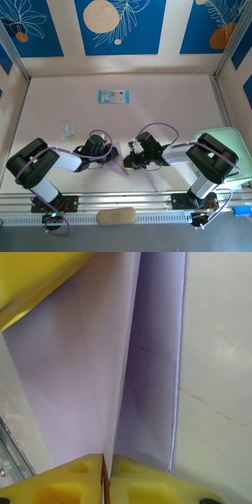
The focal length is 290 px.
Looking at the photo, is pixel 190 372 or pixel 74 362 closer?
pixel 190 372

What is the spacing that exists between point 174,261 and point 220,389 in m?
0.033

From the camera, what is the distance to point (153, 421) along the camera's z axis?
93mm

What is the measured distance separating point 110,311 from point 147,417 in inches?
1.45

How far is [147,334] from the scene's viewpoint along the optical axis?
84mm

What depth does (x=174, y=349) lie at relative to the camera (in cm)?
7.8

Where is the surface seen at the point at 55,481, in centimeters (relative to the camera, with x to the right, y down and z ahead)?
(-1.8, 2.6, 7.2)

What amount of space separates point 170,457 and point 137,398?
0.069 ft

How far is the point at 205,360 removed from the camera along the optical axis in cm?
7.2

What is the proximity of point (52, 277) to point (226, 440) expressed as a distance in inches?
2.26

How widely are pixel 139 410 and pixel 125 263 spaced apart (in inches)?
1.85

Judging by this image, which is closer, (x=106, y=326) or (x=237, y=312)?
(x=237, y=312)

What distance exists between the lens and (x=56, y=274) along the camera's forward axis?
0.212ft

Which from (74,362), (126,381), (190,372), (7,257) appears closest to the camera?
(7,257)

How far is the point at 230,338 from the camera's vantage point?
0.213ft

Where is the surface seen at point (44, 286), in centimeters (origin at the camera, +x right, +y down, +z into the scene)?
(-2.0, -2.2, 6.8)

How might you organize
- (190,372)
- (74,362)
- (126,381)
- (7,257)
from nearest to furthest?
(7,257), (190,372), (126,381), (74,362)

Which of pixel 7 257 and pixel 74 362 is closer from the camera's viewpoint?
pixel 7 257

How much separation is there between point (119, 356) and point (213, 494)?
47 millimetres

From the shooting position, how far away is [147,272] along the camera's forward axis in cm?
7.7

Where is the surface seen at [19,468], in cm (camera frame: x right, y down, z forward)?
(-10.0, 8.5, 26.5)

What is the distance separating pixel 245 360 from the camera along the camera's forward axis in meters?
0.064

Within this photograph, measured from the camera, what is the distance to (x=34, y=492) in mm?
67
